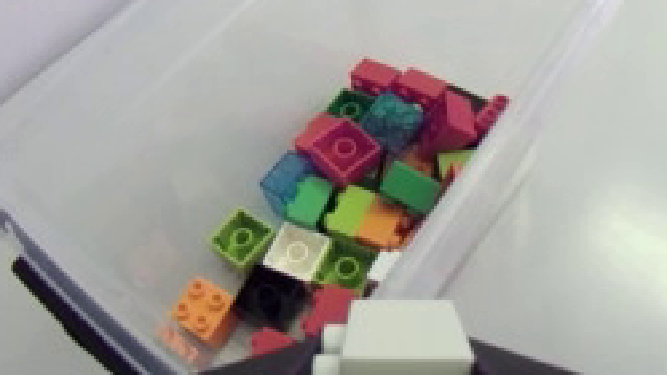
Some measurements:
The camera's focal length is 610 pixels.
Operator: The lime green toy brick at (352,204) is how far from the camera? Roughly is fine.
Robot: Approximately 358mm.
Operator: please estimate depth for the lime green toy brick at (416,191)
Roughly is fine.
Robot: I'd say 344mm.
